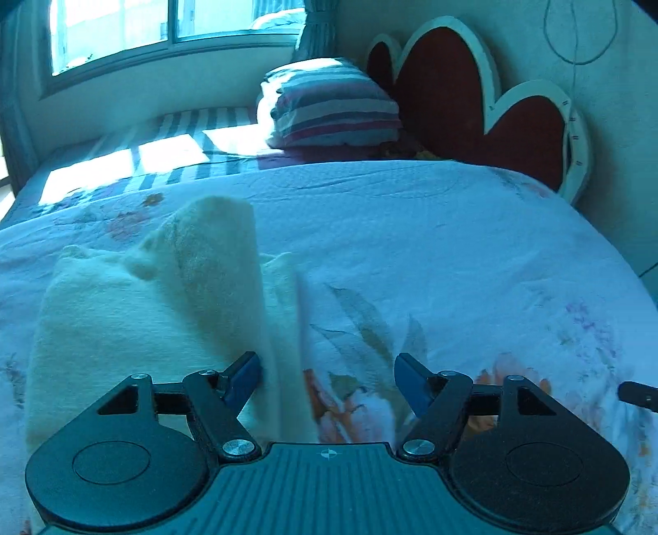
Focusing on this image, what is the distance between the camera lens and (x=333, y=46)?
4.443 ft

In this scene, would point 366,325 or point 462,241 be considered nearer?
point 366,325

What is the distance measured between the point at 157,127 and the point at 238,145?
621 mm

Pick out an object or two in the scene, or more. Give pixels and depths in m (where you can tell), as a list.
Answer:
- striped pillow (333, 109): 1.016 m
- floral bedsheet (432, 255): 0.303 m
- red heart-shaped headboard (448, 95): 0.972 m
- cream knitted garment (136, 313)
- striped sunlit bench (165, 148): 1.099 m

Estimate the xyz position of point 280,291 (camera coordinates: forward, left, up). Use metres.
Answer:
(0.253, 0.040, -0.007)

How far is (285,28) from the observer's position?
1347 millimetres

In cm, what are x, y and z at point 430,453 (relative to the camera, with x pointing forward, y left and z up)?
(6.0, -2.3, -4.0)

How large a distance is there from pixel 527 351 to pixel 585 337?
3.96 inches

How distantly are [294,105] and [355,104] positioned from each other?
0.229 metres

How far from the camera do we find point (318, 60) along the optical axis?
1.202 m

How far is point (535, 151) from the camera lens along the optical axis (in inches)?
27.06

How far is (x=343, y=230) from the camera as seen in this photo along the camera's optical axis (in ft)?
1.036

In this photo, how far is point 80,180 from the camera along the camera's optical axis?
3.010 ft

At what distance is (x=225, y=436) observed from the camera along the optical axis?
0.067 m

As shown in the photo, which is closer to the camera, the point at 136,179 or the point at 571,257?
the point at 571,257

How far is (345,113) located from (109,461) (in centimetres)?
119.7

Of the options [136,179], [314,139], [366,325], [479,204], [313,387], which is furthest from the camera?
[314,139]

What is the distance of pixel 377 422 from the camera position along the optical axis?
0.623ft
